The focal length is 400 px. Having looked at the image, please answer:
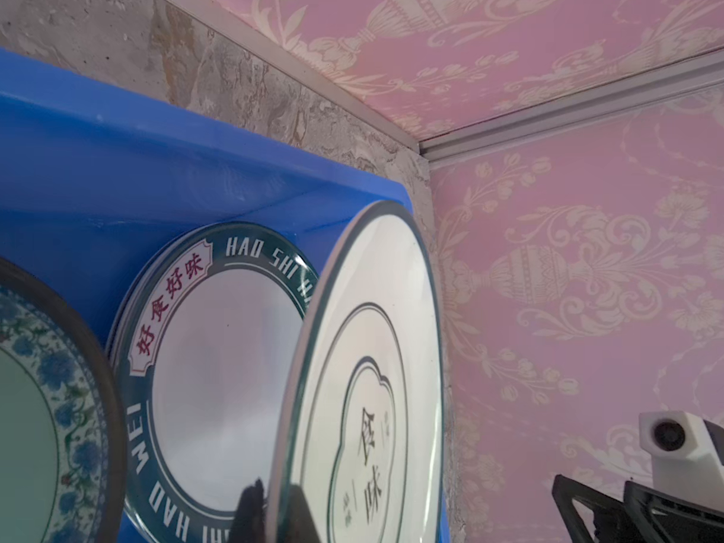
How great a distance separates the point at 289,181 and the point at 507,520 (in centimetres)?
66.7

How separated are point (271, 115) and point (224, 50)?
0.059m

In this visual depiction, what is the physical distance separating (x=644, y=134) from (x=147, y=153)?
64.5cm

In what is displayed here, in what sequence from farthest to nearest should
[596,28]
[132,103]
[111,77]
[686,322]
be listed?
1. [686,322]
2. [596,28]
3. [111,77]
4. [132,103]

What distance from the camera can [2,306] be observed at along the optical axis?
0.111 metres

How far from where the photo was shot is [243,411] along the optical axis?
9.24 inches

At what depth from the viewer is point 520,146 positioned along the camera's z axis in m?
0.659

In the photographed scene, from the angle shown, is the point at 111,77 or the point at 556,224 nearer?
the point at 111,77

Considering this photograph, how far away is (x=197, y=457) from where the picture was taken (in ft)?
0.662

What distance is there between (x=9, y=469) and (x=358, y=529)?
12.6cm

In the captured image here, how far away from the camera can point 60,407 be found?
0.421 ft

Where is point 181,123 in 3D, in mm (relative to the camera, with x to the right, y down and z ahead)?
(-59, -45, 122)

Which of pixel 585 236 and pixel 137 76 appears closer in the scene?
pixel 137 76

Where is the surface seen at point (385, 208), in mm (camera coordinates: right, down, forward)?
(6, -21, 145)

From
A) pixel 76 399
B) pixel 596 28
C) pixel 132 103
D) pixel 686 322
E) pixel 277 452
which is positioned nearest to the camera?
pixel 277 452

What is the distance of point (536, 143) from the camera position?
2.132ft

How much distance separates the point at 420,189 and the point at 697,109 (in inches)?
12.55

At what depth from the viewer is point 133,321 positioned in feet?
0.534

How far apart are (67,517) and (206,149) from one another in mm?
137

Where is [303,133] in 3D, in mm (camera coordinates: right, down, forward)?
(-55, -118, 362)

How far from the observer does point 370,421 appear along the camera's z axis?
0.162 m

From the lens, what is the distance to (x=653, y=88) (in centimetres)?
57.1

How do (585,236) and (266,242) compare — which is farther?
(585,236)
